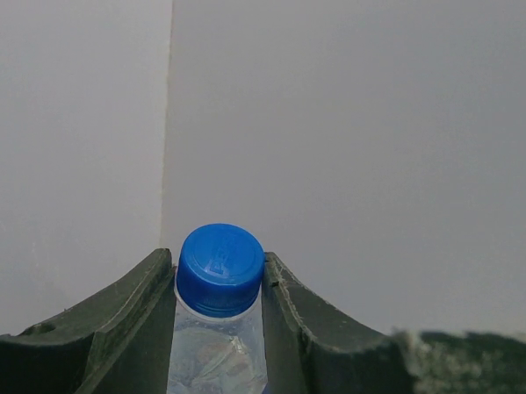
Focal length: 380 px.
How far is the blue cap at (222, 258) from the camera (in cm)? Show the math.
Real size ~ 3.2 cm
Endpoints: (208, 315), (231, 225)
Size in the image = sqrt((231 - 208)**2 + (315 - 225)**2) = 93 px
Depth = focal length * real size / size in the image = 380 * 3.2 / 93 = 13.1 cm
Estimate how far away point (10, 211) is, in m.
0.304
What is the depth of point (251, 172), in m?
0.441
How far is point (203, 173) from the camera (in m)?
0.469
